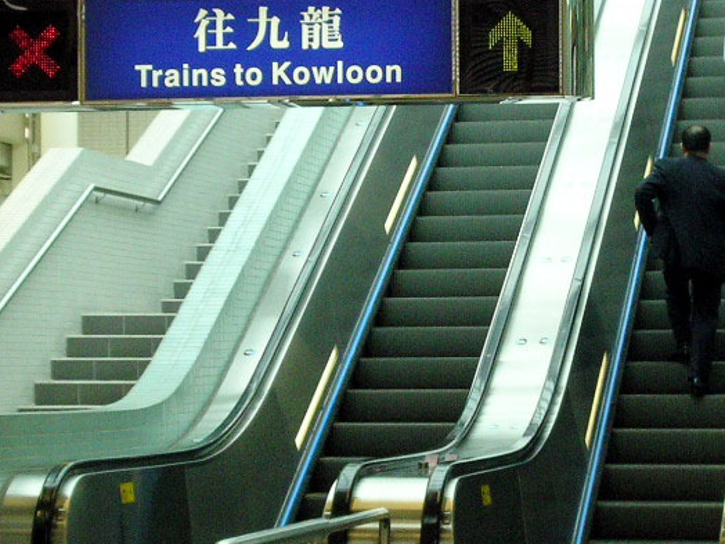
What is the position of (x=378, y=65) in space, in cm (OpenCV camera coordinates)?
(7, -84, 756)

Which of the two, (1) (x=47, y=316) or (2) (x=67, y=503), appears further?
(1) (x=47, y=316)

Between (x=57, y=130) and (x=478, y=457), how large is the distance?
280 inches

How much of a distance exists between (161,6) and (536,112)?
6.69m

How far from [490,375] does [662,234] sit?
57.0 inches

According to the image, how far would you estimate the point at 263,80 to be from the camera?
760 cm

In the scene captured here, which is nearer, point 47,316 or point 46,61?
point 46,61

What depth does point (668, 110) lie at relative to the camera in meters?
13.9

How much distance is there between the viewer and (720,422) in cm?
1044

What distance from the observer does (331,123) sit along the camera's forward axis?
42.5ft

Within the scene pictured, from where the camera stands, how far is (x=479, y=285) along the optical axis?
470 inches

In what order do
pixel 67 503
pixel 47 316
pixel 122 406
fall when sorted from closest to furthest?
pixel 67 503 → pixel 122 406 → pixel 47 316

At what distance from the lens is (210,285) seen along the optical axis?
10.8 meters

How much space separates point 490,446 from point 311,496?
63.7 inches

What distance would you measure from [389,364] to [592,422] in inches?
57.7

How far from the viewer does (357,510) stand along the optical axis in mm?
7820

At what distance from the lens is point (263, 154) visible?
1314 centimetres

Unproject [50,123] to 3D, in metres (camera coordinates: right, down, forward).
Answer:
(-2.44, -1.16, 14.53)

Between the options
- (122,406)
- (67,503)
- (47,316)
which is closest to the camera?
(67,503)

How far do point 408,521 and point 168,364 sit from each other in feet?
8.44

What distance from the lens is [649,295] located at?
11.8 metres

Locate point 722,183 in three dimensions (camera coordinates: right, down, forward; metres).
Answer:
(2.06, -0.51, 10.56)
